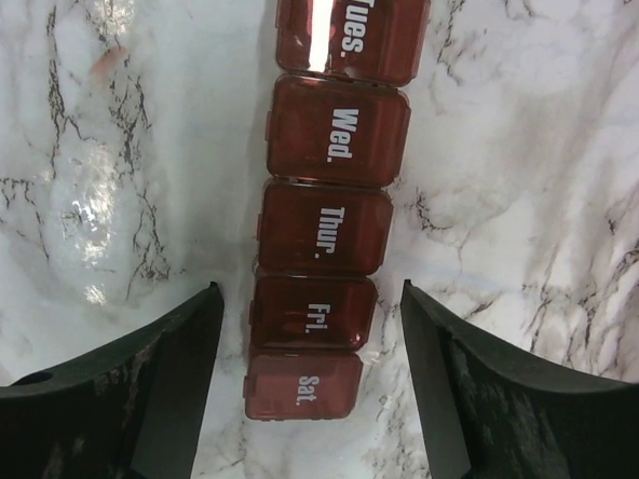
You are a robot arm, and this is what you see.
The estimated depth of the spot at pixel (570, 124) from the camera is 0.15 metres.
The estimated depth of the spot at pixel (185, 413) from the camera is 0.11 metres.
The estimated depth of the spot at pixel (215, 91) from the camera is 0.13 metres.
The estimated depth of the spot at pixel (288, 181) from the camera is 0.12 metres.
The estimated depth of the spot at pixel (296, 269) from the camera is 0.13 metres.
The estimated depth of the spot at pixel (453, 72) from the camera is 0.14 metres.
